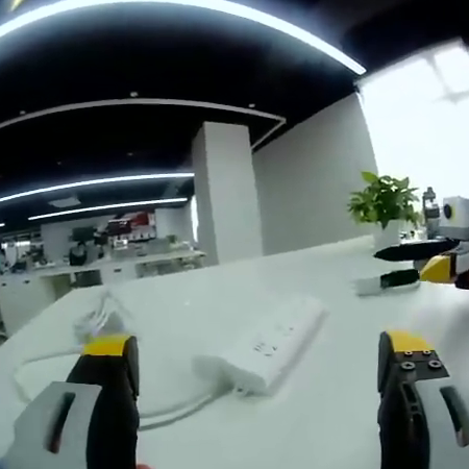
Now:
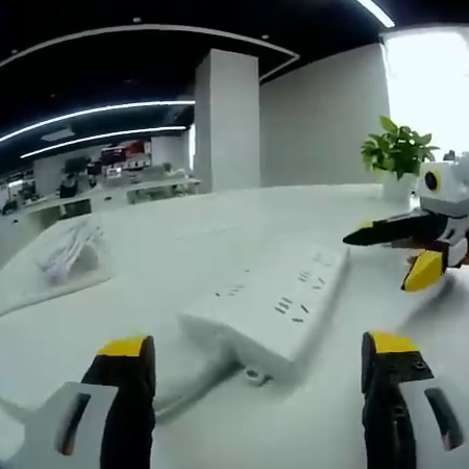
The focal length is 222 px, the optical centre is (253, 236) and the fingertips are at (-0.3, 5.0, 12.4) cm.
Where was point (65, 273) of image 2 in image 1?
[95, 333]
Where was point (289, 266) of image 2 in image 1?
[278, 317]
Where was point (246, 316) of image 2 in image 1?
[236, 353]
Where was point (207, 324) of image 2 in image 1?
[209, 359]
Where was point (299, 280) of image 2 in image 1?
[284, 326]
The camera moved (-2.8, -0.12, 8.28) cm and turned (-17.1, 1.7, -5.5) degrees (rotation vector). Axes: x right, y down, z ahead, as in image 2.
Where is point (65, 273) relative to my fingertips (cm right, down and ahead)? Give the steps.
Match in image 1: (95, 333)
Lens distortion: too large to triangulate
Estimated depth ≈ 21.3 cm
Right of the camera ≈ -25.2 cm
Down from the camera ≈ 5.0 cm
Offset = (right, down, depth) − fingertips = (-25.2, 5.0, 21.3) − (-0.3, 5.0, 12.4) = (-24.9, 0.0, 8.9) cm
Between the fingers? no
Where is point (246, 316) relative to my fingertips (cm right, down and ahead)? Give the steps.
Match in image 1: (236, 353)
Lens distortion: too large to triangulate
Estimated depth ≈ 14.2 cm
Right of the camera ≈ -0.5 cm
Down from the camera ≈ 5.4 cm
Offset = (right, down, depth) − fingertips = (-0.5, 5.4, 14.2) − (-0.3, 5.0, 12.4) = (-0.2, 0.4, 1.8) cm
Between the fingers? no
